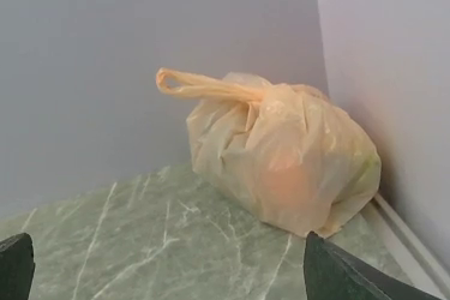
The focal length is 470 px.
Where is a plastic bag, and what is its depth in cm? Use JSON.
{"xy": [277, 148], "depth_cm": 56.7}
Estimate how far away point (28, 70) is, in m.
0.705
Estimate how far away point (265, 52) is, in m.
0.740
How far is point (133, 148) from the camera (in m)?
0.800
